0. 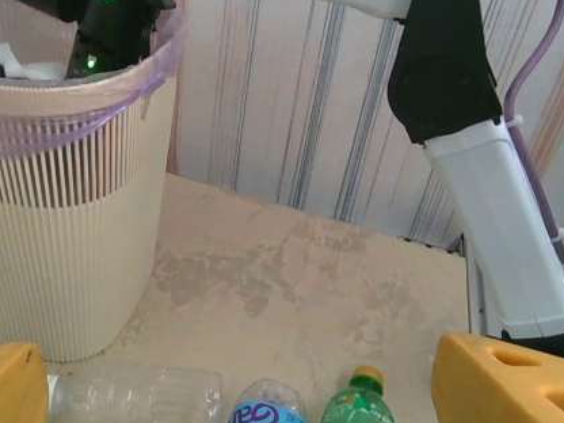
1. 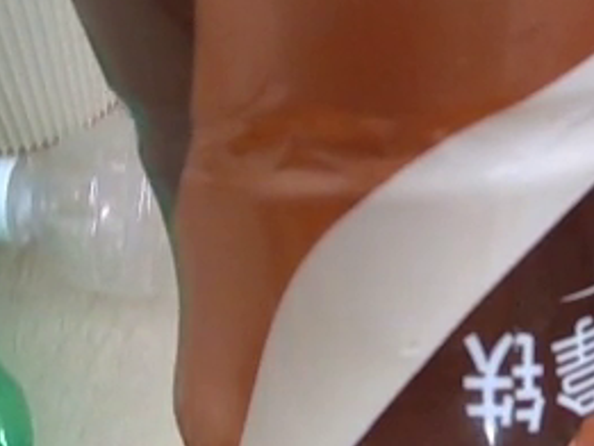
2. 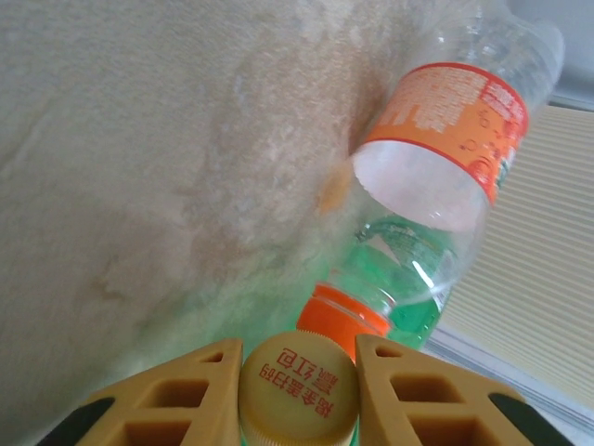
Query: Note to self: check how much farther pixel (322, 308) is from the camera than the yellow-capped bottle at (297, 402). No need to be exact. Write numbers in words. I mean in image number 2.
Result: Five centimetres.
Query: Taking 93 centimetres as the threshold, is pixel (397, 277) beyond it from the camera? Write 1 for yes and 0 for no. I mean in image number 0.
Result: 0
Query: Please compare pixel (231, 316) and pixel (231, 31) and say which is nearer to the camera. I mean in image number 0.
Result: Pixel (231, 316).
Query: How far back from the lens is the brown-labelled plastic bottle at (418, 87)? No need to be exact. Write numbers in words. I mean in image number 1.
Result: Five centimetres.
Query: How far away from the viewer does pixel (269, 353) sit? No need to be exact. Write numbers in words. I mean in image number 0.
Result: Fifty-six centimetres.
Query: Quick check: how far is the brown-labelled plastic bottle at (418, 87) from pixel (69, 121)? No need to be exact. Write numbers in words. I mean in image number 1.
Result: Thirty-five centimetres.
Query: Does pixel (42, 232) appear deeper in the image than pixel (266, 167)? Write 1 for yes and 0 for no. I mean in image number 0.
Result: 0
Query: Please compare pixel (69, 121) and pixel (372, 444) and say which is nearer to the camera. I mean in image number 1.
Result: Pixel (372, 444).
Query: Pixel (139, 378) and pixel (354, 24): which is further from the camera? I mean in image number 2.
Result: Pixel (354, 24).
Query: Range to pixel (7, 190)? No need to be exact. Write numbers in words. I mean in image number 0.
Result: Thirty-seven centimetres.
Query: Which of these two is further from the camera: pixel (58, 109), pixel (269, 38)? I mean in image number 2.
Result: Pixel (269, 38).
